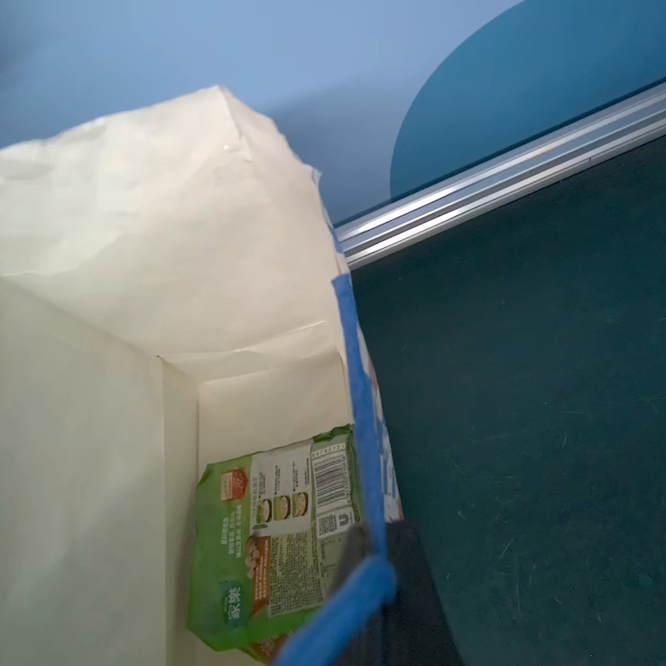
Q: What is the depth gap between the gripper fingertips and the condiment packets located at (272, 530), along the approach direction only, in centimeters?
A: Looks like 12.1cm.
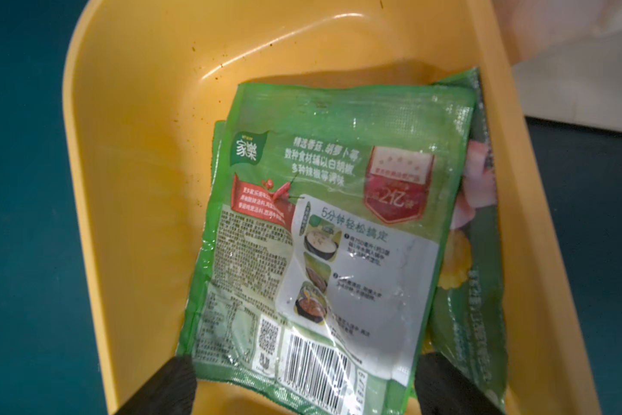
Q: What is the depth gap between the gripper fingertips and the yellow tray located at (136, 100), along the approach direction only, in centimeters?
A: Looks like 10.2cm.
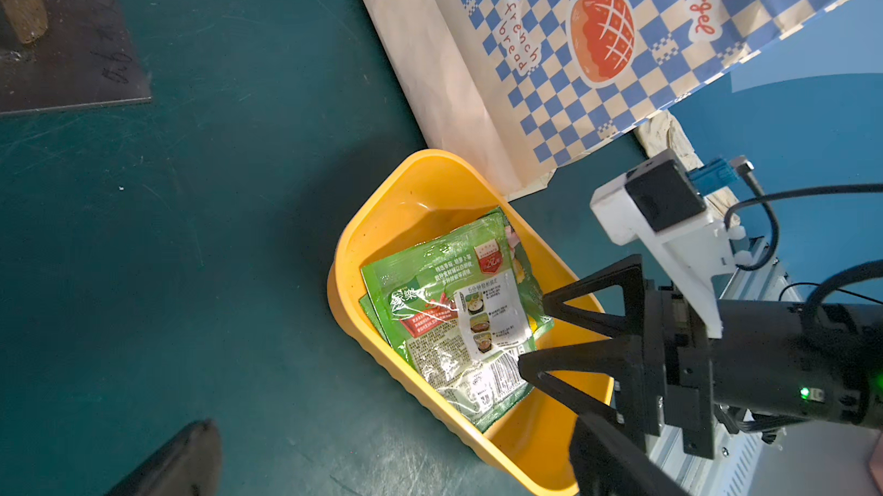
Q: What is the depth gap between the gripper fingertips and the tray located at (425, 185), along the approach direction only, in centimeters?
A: Looks like 23.7cm.
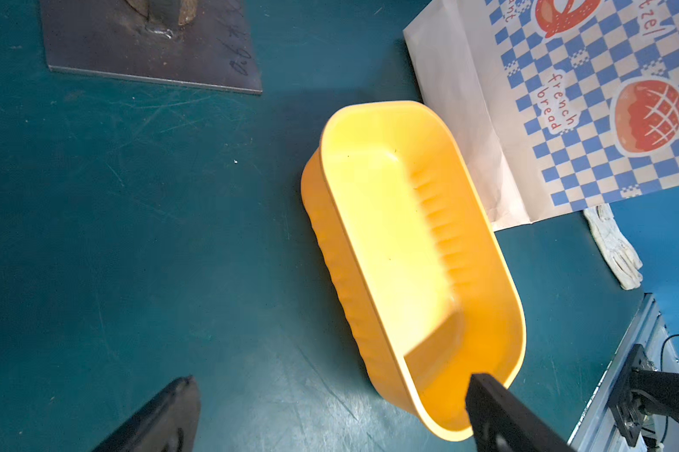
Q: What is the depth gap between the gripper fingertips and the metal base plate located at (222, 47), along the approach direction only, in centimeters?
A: Looks like 21.1cm.
